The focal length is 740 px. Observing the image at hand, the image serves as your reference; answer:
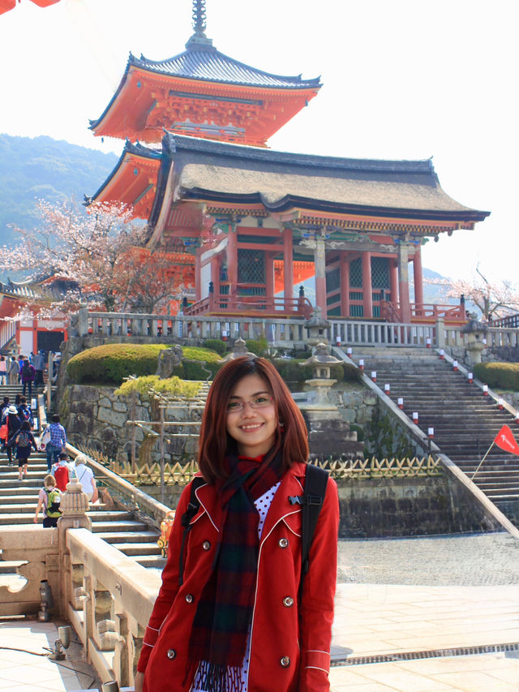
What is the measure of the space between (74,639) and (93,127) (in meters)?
34.2

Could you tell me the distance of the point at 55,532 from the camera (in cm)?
773

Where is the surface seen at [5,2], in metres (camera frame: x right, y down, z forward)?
(-1.26, -1.71, 3.67)

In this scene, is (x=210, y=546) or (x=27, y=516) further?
(x=27, y=516)

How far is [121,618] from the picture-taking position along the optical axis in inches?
183

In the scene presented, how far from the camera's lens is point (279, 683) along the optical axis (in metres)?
2.67

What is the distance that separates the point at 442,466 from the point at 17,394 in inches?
502

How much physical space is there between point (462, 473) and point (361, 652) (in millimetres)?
11429

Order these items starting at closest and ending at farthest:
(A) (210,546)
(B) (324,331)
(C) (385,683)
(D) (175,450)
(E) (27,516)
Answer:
1. (A) (210,546)
2. (C) (385,683)
3. (E) (27,516)
4. (D) (175,450)
5. (B) (324,331)

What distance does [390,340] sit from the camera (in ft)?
80.6

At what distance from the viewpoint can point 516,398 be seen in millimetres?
21844

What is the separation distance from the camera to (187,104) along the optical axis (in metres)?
33.6

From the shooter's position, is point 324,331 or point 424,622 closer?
point 424,622

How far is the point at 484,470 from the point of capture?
17078 mm

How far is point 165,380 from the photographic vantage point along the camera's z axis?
631 inches

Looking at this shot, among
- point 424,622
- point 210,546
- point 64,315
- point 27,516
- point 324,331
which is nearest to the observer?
point 210,546

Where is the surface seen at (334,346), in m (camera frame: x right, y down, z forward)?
(2.26, 0.02, 22.30)

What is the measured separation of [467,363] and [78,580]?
18.5 metres

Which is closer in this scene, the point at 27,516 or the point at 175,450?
the point at 27,516

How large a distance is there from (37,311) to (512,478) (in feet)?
88.2

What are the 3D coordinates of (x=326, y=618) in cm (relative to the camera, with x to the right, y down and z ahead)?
(25, 103, 280)

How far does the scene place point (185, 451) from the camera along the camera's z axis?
17.2 meters

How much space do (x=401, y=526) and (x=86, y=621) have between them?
11.1 meters
